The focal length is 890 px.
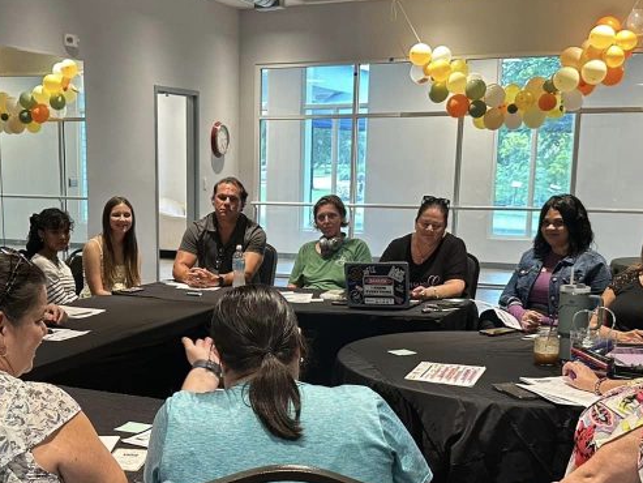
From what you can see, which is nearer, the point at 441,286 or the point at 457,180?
the point at 441,286

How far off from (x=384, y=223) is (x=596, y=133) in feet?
10.7

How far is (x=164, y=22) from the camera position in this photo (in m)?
9.56

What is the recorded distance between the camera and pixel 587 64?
848 cm

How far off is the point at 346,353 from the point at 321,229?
2.42 metres

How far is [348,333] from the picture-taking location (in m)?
4.73

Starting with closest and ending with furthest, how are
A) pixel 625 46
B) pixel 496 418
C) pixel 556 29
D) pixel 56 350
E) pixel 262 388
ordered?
pixel 262 388 < pixel 496 418 < pixel 56 350 < pixel 625 46 < pixel 556 29

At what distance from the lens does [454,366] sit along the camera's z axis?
3165 mm

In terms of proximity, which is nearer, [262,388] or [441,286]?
[262,388]

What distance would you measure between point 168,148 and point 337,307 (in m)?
7.72

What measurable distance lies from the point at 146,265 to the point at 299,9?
11.9 feet

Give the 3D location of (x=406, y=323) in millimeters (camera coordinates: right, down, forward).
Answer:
(427, 422, 4571)

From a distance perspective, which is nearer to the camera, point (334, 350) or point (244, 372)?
point (244, 372)

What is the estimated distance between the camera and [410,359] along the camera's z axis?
3.29m

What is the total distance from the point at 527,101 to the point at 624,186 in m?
2.89

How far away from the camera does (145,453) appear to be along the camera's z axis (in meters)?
2.08

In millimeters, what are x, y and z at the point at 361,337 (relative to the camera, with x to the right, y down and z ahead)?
(210, 513, 4718)

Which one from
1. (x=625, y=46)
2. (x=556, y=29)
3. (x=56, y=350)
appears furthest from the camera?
(x=556, y=29)

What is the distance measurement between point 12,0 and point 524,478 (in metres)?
6.15

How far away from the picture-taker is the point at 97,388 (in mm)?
3739

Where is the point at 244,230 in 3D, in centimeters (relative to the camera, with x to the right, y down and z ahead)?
(-51, -7, 586)

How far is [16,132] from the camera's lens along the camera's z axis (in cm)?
719

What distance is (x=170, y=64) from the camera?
31.7 feet
